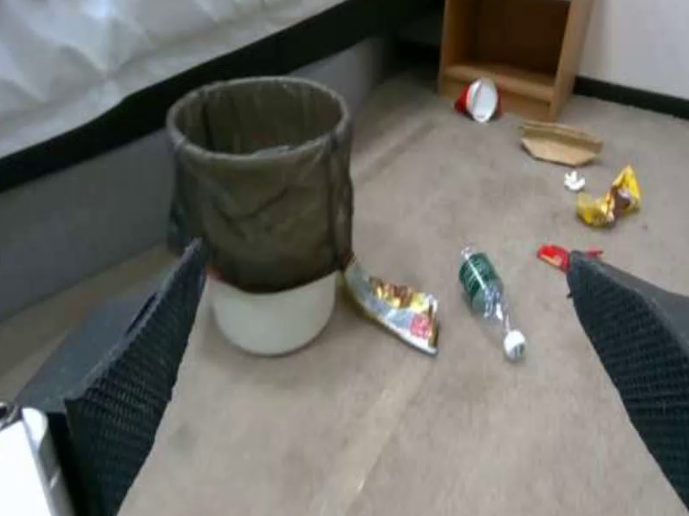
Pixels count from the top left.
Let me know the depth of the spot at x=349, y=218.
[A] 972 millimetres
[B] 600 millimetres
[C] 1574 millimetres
[B] 600 millimetres
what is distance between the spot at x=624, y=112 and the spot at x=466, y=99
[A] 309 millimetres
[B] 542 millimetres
[B] 542 millimetres
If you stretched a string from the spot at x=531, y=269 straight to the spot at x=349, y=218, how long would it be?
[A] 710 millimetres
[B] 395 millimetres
[B] 395 millimetres
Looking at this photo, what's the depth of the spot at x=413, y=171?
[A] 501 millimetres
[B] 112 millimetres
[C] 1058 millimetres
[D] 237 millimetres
[C] 1058 millimetres
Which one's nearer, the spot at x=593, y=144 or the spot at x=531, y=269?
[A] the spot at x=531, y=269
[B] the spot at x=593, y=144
[A] the spot at x=531, y=269
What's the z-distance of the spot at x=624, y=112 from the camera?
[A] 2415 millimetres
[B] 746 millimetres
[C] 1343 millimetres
[C] 1343 millimetres
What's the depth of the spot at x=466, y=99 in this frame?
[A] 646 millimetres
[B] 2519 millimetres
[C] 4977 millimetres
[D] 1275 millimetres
[D] 1275 millimetres
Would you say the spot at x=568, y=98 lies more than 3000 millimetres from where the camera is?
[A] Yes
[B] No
[B] No
